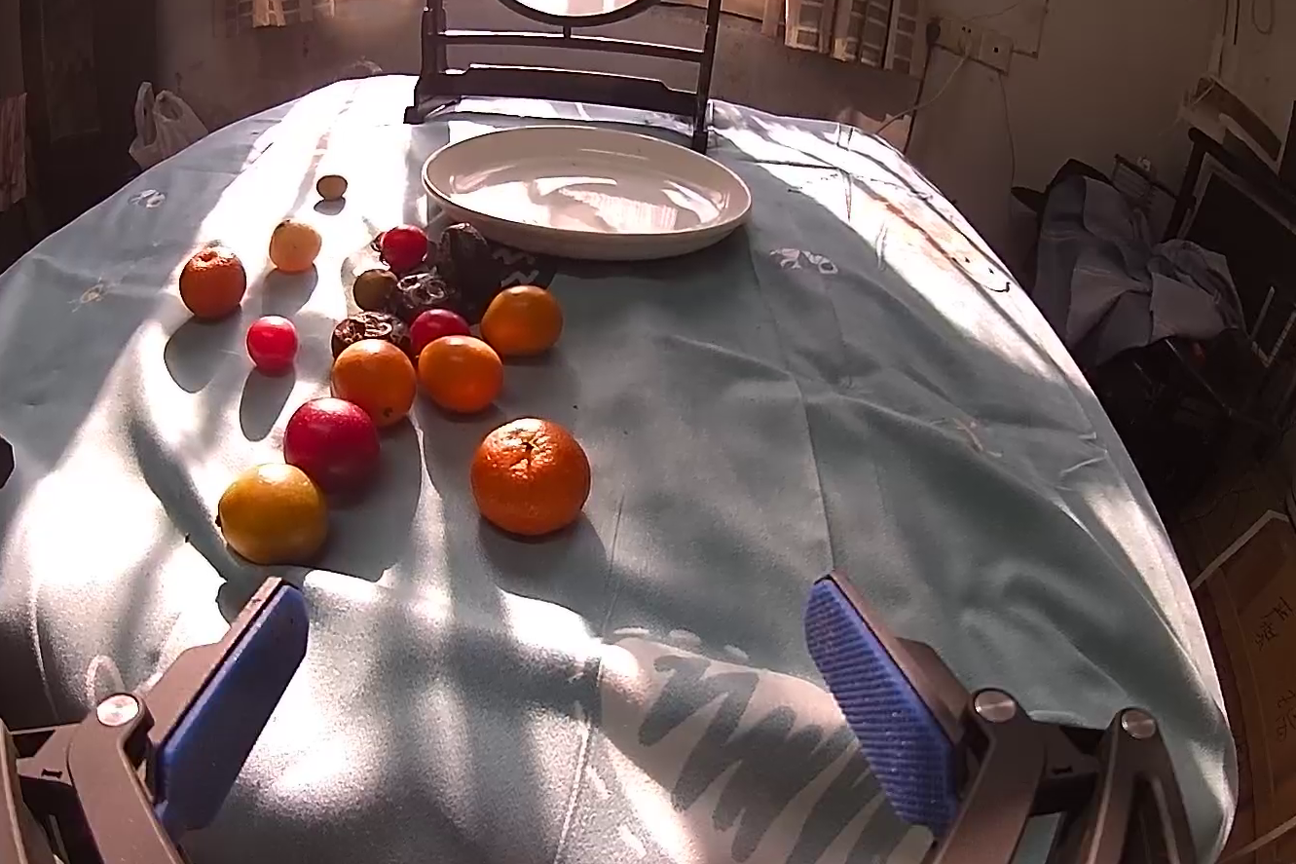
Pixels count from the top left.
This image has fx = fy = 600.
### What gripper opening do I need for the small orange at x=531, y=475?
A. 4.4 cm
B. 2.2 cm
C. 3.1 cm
A.

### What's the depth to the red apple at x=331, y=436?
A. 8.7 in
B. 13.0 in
A.

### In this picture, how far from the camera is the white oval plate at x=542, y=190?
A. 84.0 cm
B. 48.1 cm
B.

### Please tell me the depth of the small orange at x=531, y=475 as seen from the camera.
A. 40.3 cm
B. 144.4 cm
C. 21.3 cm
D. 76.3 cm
C.

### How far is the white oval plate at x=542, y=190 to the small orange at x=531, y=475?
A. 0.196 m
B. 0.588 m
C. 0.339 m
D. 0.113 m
C.

